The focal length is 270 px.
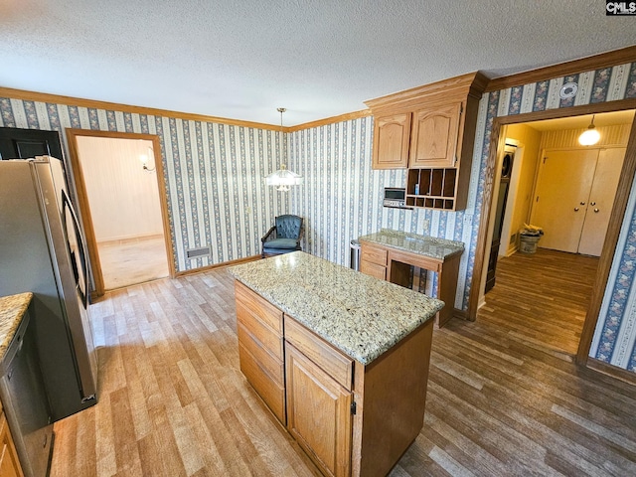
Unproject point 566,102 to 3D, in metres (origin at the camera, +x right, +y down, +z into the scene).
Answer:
(2.11, -1.15, 2.33)

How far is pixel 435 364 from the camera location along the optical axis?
97.0 inches

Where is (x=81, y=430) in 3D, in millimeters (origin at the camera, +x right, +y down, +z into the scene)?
(-1570, 1280, 1824)

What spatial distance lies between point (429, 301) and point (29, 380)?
2306mm

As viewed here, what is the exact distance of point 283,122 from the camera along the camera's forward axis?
4820 millimetres

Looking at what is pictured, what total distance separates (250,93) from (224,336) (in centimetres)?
269

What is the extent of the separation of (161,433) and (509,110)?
390 centimetres

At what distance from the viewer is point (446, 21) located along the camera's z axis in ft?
5.40

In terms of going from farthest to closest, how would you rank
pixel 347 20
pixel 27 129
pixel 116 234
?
1. pixel 116 234
2. pixel 27 129
3. pixel 347 20

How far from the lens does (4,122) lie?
3.01 metres

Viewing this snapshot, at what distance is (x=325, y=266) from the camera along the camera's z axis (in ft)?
7.05

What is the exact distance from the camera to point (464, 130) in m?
2.69

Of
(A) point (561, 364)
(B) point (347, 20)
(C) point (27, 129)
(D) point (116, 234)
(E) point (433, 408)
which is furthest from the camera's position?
(D) point (116, 234)

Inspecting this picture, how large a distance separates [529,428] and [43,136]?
5304 millimetres

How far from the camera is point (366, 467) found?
4.26 feet

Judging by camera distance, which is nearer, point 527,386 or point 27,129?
point 527,386

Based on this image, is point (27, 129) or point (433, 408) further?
point (27, 129)

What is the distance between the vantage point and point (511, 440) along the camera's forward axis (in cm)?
173

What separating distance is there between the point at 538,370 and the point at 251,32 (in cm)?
345

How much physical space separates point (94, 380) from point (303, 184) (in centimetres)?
403

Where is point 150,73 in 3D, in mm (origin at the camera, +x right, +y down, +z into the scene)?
(-1511, -1494, 2475)

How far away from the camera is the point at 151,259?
5426mm

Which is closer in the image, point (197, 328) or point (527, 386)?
point (527, 386)
